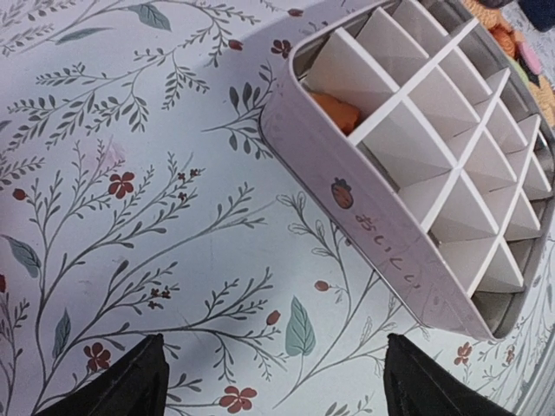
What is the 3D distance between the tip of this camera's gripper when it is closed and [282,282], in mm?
55

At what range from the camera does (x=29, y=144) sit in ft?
0.411

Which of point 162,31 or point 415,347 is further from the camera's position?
point 162,31

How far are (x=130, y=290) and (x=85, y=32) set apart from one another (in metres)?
0.163

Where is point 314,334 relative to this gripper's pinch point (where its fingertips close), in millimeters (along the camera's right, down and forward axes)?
(21, 18, 53)

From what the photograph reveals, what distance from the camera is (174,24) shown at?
15.8cm

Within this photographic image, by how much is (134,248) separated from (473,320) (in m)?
0.168

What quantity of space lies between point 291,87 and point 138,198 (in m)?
0.091

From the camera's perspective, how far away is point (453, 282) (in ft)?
0.349

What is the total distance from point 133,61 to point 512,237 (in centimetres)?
26.8

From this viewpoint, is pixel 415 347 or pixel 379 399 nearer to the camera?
pixel 415 347

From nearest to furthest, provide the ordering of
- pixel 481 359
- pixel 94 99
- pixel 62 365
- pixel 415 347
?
1. pixel 415 347
2. pixel 62 365
3. pixel 94 99
4. pixel 481 359

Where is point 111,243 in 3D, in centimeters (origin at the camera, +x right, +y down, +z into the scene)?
(-8.1, 1.9, 13.0)

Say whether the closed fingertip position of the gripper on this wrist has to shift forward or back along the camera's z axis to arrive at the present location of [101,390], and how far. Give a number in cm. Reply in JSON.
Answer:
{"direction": "back", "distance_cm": 3.8}

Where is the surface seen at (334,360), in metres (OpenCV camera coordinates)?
(0.033, 0.087, 0.146)

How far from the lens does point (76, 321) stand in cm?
11.9

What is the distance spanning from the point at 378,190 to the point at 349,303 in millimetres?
76

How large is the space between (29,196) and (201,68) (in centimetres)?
12.2

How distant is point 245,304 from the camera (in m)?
0.141

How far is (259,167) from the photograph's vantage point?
15.5 cm

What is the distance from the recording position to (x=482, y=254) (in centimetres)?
12.3

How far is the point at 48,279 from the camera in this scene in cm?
11.8

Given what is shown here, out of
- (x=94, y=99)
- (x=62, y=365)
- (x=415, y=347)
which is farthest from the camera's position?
(x=94, y=99)

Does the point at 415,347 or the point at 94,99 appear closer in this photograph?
the point at 415,347

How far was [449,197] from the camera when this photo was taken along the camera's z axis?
131 mm

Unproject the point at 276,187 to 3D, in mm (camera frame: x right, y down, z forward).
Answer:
(1, -9, 155)

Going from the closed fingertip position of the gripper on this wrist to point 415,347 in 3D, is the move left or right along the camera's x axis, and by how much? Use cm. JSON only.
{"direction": "right", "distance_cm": 4.4}
